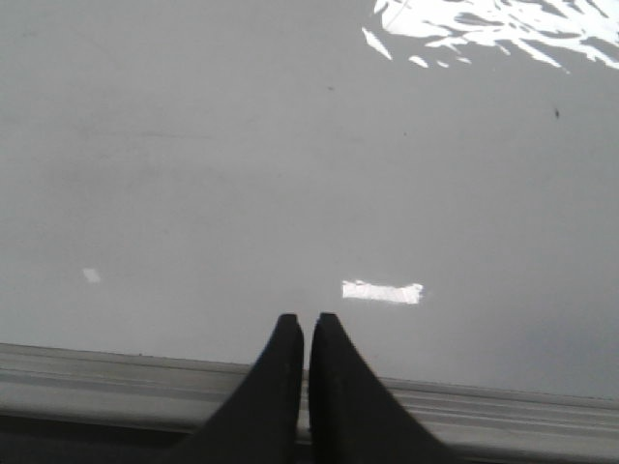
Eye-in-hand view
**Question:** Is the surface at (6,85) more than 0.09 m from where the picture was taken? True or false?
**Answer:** True.

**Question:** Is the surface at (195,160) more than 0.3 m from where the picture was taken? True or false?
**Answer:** False.

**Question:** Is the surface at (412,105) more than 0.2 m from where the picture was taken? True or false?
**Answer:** False.

